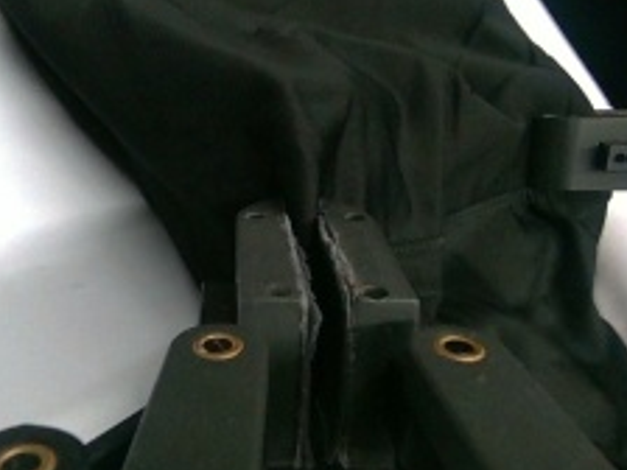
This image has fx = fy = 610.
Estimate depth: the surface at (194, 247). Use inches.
Roughly 4.9 in.
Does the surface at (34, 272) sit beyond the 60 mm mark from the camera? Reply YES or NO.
YES
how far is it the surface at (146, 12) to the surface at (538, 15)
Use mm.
My estimate is 341 mm.
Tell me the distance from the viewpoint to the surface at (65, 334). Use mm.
111 mm.
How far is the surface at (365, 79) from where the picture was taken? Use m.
Around 0.182 m.
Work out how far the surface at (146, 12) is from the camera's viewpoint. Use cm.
It's about 13.3 cm away.
